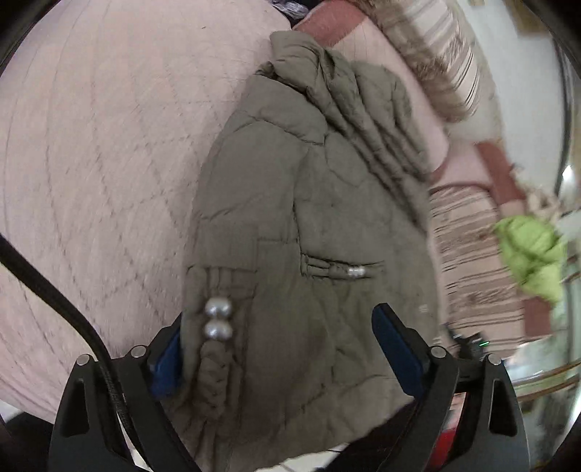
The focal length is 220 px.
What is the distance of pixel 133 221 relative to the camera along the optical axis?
0.343 ft

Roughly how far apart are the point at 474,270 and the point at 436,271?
20.1 centimetres

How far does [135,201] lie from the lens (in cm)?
10.7

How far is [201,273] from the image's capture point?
0.323ft

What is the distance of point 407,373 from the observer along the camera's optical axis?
0.07 m

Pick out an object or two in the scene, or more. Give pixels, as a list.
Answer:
- black cable (55, 291)
- lime-green garment (530, 247)
- pale pink quilted bed cover (91, 145)
- olive-green quilted jacket (291, 182)

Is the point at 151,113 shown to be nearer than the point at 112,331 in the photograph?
No

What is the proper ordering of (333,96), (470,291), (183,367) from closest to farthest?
1. (183,367)
2. (333,96)
3. (470,291)

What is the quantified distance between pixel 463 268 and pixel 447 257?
0.09 m

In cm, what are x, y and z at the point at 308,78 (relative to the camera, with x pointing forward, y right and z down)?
(20.9, 2.2, -19.3)

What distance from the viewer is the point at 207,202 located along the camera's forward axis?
0.376 ft

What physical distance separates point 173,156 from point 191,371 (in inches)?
5.14

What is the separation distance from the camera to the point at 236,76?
0.628 feet

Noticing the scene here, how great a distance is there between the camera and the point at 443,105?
1.824ft

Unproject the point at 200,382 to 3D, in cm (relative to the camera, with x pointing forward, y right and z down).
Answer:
(7.8, -3.9, 6.1)

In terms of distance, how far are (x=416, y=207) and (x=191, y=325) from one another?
45.3 centimetres

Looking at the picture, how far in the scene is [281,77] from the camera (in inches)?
8.00

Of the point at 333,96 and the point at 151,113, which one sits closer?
the point at 151,113
